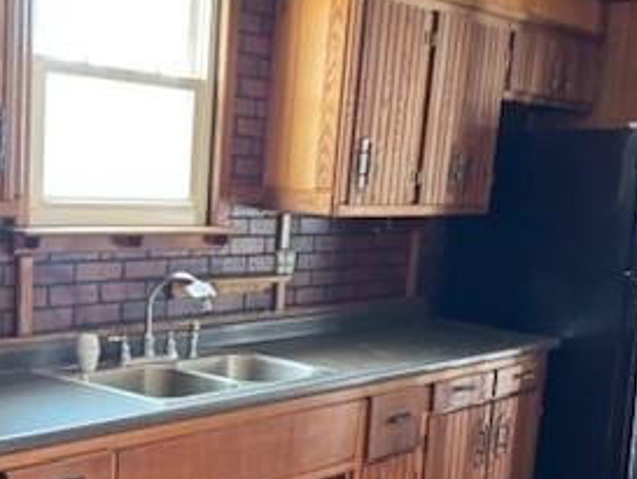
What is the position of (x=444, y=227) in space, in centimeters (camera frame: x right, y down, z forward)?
(53, -4, 471)

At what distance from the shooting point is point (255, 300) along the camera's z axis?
3754 millimetres

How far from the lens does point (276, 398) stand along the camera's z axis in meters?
2.89

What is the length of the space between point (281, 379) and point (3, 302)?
89 centimetres

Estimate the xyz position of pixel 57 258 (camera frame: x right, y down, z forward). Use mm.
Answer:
(-741, 50, 2984)

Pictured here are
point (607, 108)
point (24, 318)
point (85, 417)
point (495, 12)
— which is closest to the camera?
point (85, 417)

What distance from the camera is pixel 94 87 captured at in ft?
10.1

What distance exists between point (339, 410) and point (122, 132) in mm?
1050

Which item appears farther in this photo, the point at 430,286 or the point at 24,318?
the point at 430,286

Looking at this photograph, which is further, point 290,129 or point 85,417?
point 290,129

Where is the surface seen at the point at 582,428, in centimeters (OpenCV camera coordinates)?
(102, 74, 426)

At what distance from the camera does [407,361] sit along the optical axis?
11.7ft

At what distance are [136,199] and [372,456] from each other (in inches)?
42.6

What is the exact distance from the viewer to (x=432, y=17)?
3.93 m

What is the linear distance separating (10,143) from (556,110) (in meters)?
3.10

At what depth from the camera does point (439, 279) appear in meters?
4.69

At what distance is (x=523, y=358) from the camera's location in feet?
13.5

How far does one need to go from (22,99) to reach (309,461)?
131 cm

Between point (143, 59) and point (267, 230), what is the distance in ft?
2.66

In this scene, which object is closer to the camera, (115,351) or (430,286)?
(115,351)

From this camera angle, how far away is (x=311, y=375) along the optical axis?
3186 mm

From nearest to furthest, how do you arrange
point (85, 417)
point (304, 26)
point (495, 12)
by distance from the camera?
point (85, 417) → point (304, 26) → point (495, 12)

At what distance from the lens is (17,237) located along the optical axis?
9.23ft
